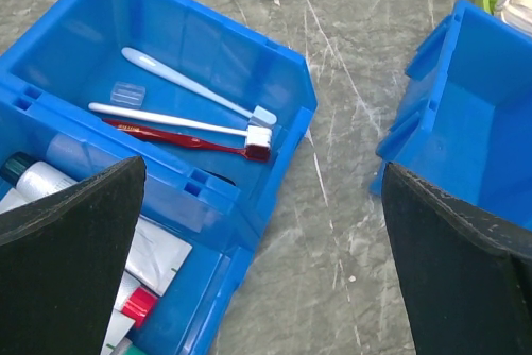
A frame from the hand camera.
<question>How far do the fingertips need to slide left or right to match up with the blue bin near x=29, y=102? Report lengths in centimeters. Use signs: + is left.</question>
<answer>17.4</answer>
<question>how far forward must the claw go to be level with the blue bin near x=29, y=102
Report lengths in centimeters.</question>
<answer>11.4</answer>
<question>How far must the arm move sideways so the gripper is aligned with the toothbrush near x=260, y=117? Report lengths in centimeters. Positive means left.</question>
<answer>1.6</answer>
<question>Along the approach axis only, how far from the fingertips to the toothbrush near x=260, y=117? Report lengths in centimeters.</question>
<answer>20.3</answer>
